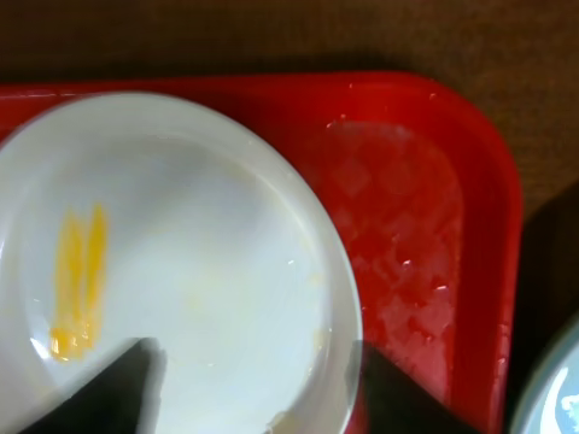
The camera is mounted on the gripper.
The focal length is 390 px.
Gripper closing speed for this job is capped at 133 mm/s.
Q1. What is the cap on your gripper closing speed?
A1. 133 mm/s

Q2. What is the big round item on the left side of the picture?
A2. A white plate

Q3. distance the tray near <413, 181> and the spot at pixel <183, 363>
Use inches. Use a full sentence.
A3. The estimated distance from the spot at pixel <183, 363> to the tray near <413, 181> is 4.8 in.

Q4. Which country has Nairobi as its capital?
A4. Kenya

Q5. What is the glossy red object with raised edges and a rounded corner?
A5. It is a red serving tray.

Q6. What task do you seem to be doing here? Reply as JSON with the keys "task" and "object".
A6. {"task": "handling used tableware, perhaps clearing it", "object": "plate"}

